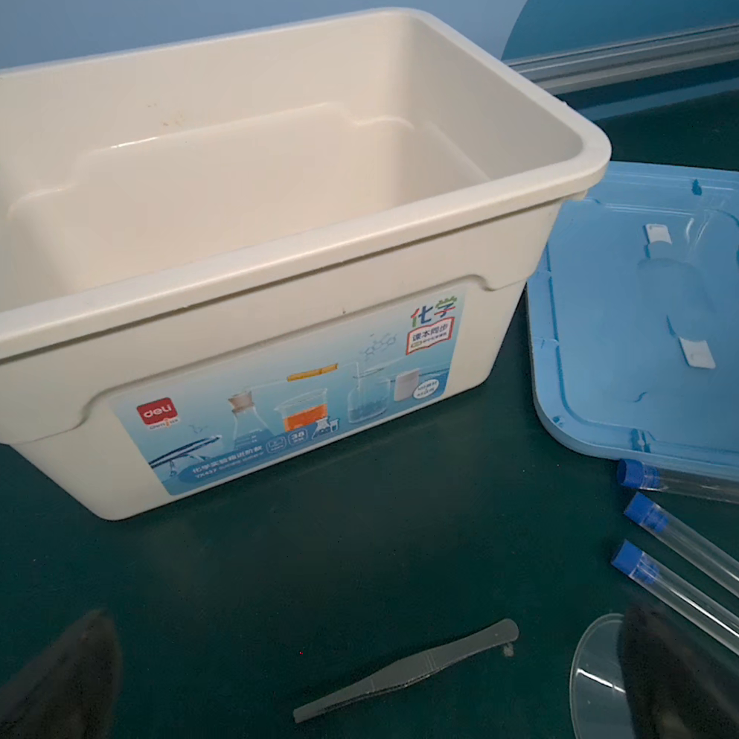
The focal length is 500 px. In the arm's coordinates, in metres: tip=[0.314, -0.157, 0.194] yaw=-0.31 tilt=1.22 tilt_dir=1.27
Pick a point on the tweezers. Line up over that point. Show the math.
Tweezers: pixel (410, 669)
Going straight down, the gripper lands: below the picture
Error right in the picture ≈ 0.025 m
Error up in the picture ≈ 0.034 m
Picture right, in the arm's axes = (cos(yaw), sin(yaw)) = (cos(-0.31), sin(-0.31)) = (0.952, -0.305)
Picture up, in the arm's axes = (-sin(yaw), cos(yaw)) = (0.305, 0.952)
Move = error right * picture right + error up * picture up = 0.025 * (0.952, -0.305) + 0.034 * (0.305, 0.952) = (0.034, 0.025) m
Goal = tip + move = (0.314, -0.157) + (0.034, 0.025) = (0.348, -0.132) m
Length of the move = sqrt(0.034^2 + 0.025^2) = 0.042 m
Lined up already (within 0.02 m)? 0.042 >= 0.02, so no
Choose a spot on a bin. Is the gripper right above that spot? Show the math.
Bin: pixel (202, 267)
Going straight down, the gripper lands: below the picture
Error right in the picture ≈ -0.058 m
Error up in the picture ≈ 0.118 m
Picture right, in the arm's axes = (cos(yaw), sin(yaw)) = (cos(-0.31), sin(-0.31)) = (0.952, -0.305)
Picture up, in the arm's axes = (-sin(yaw), cos(yaw)) = (0.305, 0.952)
Move = error right * picture right + error up * picture up = -0.058 * (0.952, -0.305) + 0.118 * (0.305, 0.952) = (-0.019, 0.130) m
Goal = tip + move = (0.314, -0.157) + (-0.019, 0.130) = (0.295, -0.027) m
Length of the move = sqrt((-0.019)^2 + 0.130^2) = 0.131 m
Lined up (within 0.02 m)? 0.131 >= 0.02, so no
